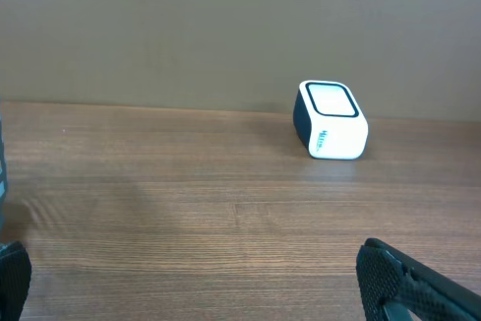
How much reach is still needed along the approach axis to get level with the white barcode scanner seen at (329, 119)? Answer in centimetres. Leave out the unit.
37.1
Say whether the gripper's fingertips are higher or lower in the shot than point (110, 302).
higher
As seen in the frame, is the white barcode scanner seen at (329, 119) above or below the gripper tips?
above
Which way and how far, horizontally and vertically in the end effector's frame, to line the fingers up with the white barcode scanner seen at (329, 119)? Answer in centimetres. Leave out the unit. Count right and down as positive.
19.6, 10.3
